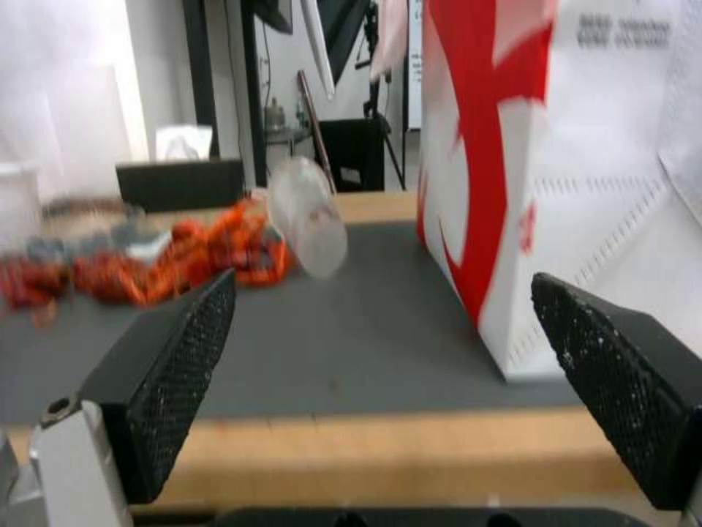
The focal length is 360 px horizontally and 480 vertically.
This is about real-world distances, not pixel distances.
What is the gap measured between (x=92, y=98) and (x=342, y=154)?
6.426 ft

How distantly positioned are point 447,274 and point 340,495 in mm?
201

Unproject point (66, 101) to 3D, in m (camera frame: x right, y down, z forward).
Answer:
(-0.619, -0.264, 0.760)

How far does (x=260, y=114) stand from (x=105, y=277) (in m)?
1.161

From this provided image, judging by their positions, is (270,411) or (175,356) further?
(270,411)

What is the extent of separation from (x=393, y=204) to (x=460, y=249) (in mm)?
415

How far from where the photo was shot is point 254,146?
4.705 feet

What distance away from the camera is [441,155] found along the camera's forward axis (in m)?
0.312

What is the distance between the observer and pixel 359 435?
20.5 cm

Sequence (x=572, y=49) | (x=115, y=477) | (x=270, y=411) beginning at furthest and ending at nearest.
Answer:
(x=270, y=411), (x=572, y=49), (x=115, y=477)

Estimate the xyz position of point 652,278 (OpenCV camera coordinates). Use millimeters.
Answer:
(187, 7, 220)

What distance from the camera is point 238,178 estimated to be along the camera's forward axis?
0.763 m

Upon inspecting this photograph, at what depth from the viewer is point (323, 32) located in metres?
1.279

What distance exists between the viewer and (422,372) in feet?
0.816

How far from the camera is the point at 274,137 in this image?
173.4 cm

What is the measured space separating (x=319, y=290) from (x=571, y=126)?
249 mm

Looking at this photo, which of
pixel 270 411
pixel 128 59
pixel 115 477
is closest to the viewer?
pixel 115 477

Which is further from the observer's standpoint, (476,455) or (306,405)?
(306,405)

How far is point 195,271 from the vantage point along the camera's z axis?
37.0cm

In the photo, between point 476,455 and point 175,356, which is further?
point 476,455

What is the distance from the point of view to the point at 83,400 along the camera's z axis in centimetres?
6.9

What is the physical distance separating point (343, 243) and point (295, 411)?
197 millimetres

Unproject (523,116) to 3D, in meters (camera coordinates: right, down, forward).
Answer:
(0.096, -0.062, 0.199)
